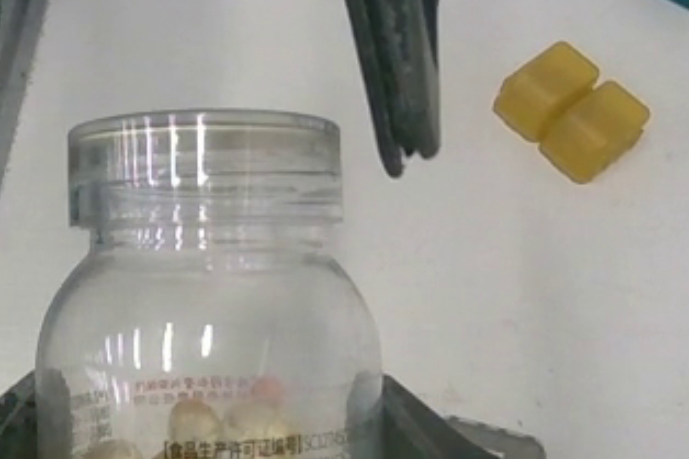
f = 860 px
Find the true width of the amber-yellow box.
Options: 4.4 cm | 9.1 cm | 18.9 cm | 2.1 cm
4.4 cm
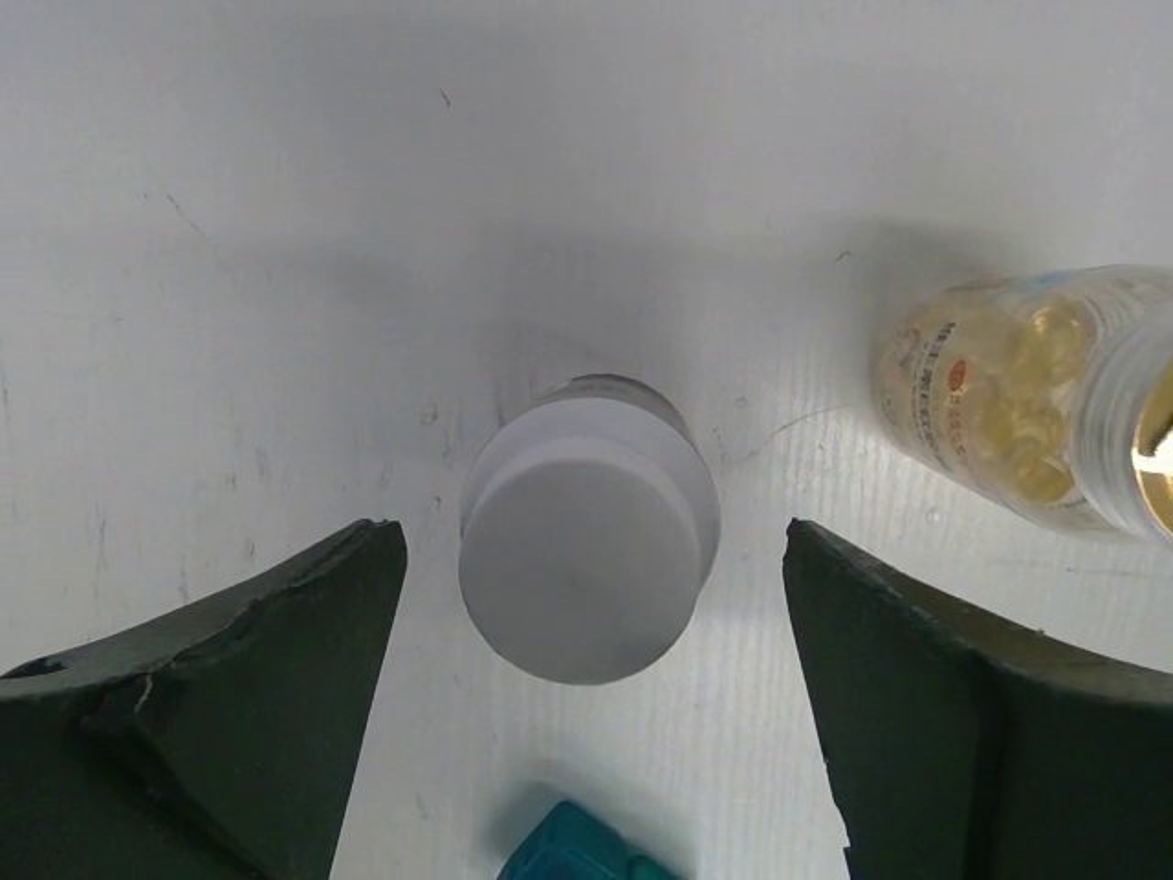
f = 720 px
Find the true width of the white cap.
Options: 4.9 cm | 3.0 cm
4.9 cm
